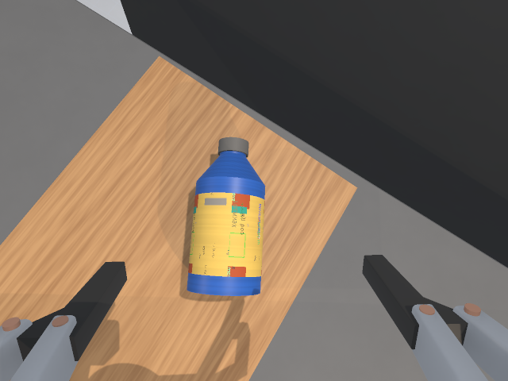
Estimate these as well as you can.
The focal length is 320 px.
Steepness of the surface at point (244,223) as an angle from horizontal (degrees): 22
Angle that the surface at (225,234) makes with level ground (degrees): 7
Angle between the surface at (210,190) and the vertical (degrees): 55
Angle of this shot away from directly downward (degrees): 13
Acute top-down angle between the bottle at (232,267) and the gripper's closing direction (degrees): 86
